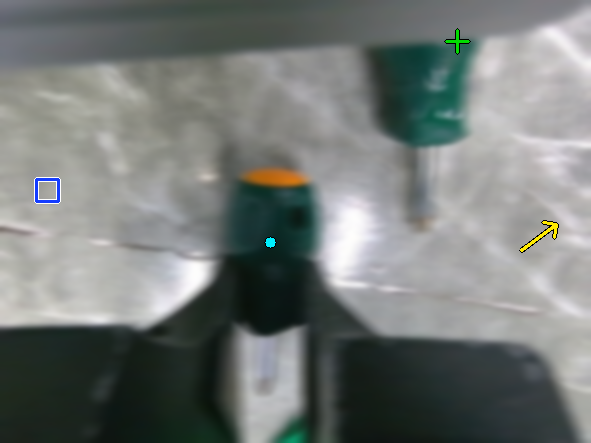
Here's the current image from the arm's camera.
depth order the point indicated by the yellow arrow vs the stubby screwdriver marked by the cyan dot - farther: The point indicated by the yellow arrow.
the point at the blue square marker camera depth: 14.0 cm.
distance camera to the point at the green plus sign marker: 11.4 cm.
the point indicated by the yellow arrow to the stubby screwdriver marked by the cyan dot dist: 13.5 cm.
